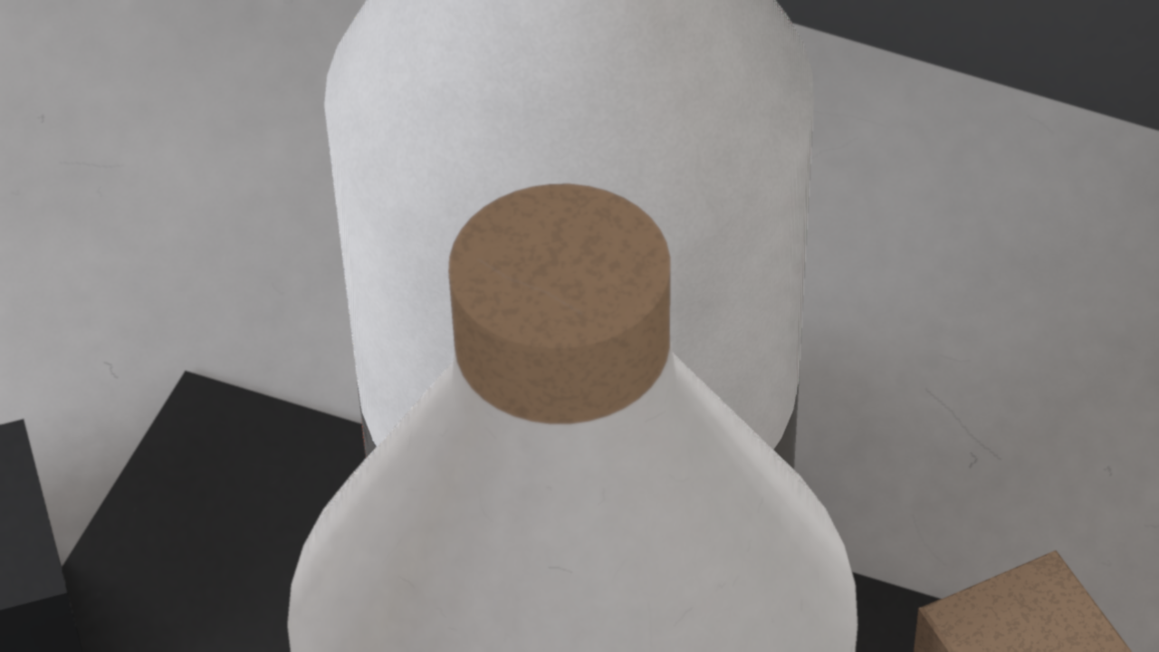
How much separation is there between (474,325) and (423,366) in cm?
14.5

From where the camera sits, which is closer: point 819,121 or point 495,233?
point 495,233

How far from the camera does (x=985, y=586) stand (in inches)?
25.56

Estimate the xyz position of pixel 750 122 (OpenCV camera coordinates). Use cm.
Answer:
(2.9, -3.5, 51.1)

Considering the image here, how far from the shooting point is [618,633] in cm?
41.9

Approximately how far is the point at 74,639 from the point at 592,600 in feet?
1.007

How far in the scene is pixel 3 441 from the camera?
28.05 inches

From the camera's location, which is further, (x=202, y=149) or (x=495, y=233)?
(x=202, y=149)

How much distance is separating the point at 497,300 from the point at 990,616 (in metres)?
0.275

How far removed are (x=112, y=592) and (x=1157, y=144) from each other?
12.72 inches

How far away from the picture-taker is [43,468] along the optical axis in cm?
78.0

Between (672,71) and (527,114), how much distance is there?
1.00 inches

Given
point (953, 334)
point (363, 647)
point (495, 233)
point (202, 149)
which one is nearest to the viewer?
point (495, 233)

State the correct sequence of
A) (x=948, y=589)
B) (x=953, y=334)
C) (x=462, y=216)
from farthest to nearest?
(x=953, y=334)
(x=948, y=589)
(x=462, y=216)

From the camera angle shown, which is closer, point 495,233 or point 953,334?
point 495,233

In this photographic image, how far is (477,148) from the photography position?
1.643 feet

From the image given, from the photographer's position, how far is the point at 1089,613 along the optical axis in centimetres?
64.4

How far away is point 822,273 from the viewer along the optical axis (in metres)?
0.820

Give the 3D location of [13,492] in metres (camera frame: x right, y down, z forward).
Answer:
(-0.134, 0.039, 0.702)

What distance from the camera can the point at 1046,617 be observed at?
644 mm

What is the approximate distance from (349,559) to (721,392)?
0.122 metres

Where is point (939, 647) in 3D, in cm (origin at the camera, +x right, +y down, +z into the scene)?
(7.8, 7.0, 64.4)

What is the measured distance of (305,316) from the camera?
813mm
